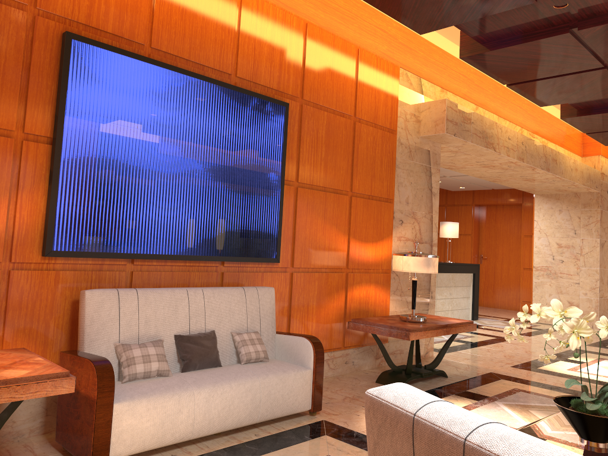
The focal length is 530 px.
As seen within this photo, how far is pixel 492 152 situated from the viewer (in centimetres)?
726

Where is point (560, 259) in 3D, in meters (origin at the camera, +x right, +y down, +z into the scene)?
(5.39, 1.10, 11.05)

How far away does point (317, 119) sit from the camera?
515 centimetres

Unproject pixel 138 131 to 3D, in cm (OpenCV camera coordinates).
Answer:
(-118, -54, 374)

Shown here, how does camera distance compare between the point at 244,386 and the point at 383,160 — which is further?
the point at 383,160

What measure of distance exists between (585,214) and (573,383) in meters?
9.77

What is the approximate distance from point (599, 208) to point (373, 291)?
23.6 ft

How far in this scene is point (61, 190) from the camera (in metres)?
3.36

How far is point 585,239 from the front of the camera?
1075cm

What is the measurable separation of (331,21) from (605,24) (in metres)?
2.47

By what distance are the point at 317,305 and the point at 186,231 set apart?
1689 mm

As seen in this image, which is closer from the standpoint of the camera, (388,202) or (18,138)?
(18,138)

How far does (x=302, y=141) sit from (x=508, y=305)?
409 inches

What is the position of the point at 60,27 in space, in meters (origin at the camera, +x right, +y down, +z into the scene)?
(-1.58, -1.17, 3.42)

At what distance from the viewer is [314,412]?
398 centimetres

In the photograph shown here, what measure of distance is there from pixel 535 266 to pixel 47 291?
10466mm

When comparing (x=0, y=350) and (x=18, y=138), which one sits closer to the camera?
(x=0, y=350)

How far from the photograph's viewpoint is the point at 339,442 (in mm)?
3507

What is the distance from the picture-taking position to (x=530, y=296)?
1270cm

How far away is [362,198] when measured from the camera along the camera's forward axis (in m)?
5.67

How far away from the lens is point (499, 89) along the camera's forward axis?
8.14 metres

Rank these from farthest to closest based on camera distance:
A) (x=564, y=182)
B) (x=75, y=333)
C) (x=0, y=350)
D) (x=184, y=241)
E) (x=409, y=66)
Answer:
1. (x=564, y=182)
2. (x=409, y=66)
3. (x=184, y=241)
4. (x=75, y=333)
5. (x=0, y=350)

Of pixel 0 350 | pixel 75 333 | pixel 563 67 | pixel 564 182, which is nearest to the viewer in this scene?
pixel 0 350
